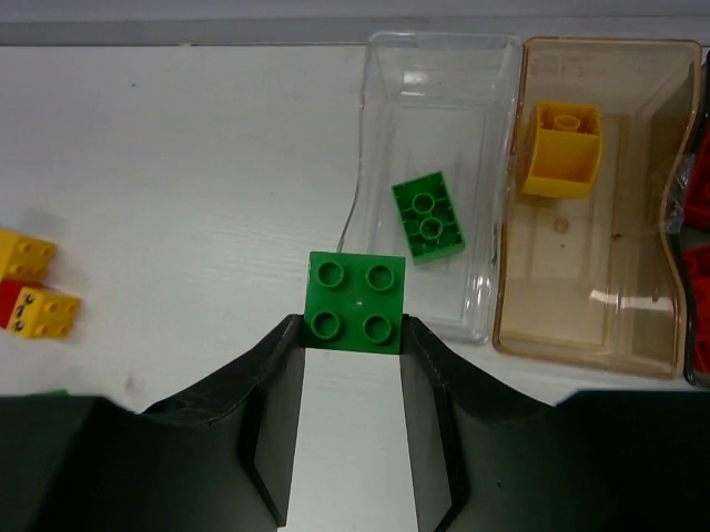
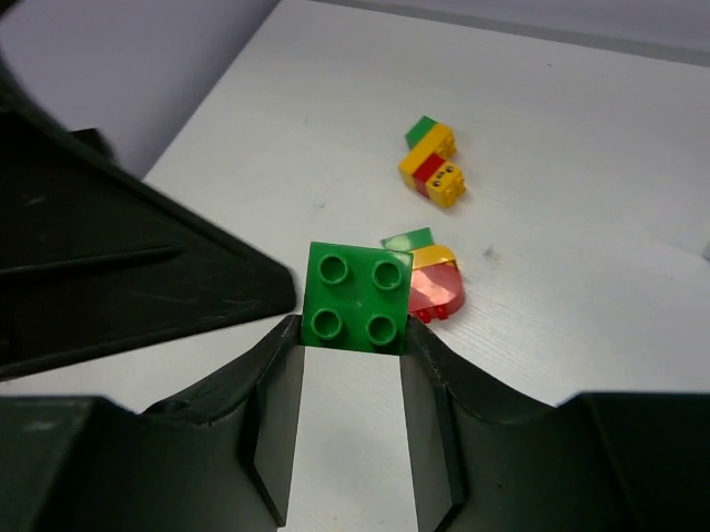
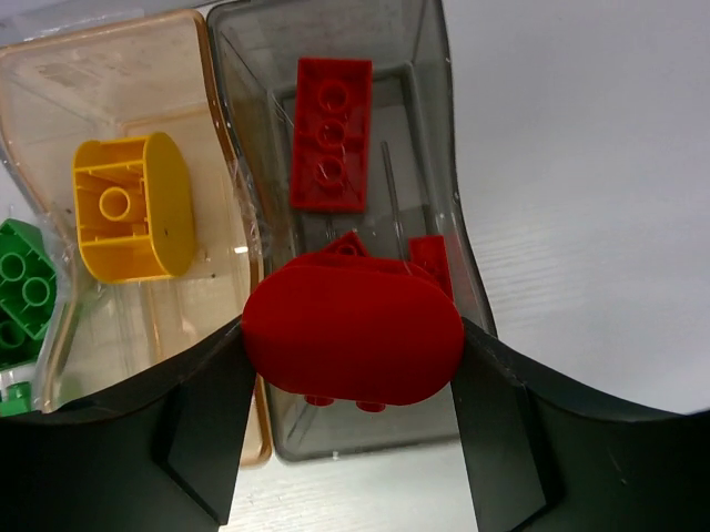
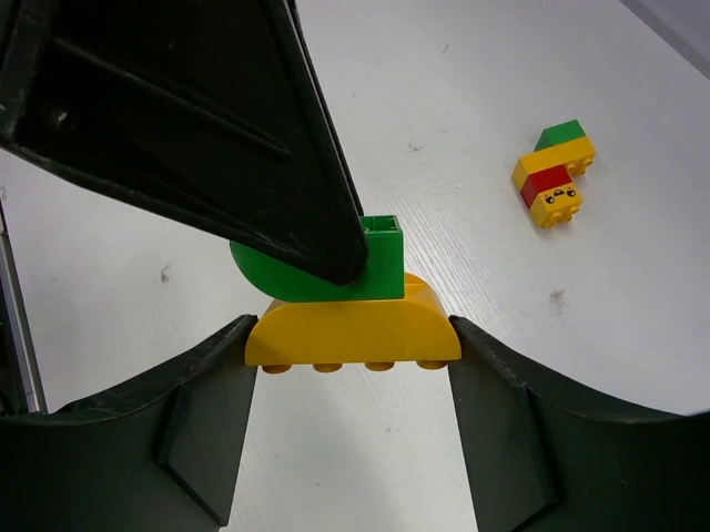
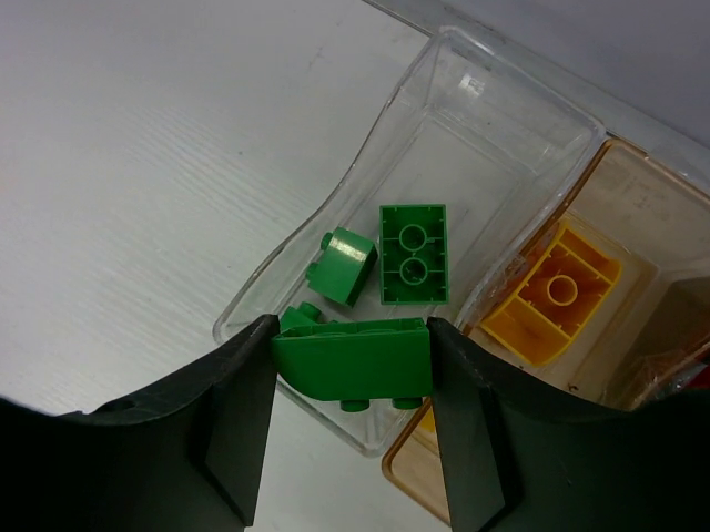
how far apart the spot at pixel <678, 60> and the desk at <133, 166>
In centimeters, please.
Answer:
About 28.2 centimetres
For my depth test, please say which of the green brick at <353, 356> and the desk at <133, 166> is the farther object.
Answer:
The desk
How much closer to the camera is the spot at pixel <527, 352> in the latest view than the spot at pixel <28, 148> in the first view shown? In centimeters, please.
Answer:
15.0 centimetres
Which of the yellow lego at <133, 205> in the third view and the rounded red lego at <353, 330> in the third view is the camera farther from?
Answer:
The yellow lego
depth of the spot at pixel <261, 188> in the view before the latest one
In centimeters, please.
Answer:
About 10.1 centimetres
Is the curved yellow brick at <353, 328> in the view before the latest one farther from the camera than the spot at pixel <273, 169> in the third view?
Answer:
No
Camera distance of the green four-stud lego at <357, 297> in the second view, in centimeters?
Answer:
About 13.0 centimetres
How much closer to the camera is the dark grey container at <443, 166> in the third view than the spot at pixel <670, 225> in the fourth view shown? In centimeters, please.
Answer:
17.0 centimetres
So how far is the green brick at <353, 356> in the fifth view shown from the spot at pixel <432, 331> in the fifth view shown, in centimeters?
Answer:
About 2.5 centimetres
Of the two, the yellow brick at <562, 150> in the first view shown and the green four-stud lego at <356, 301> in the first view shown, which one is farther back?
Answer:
The yellow brick
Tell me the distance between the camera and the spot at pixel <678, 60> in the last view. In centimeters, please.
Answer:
About 20.6 centimetres
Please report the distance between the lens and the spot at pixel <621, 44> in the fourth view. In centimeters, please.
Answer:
About 44.6 centimetres
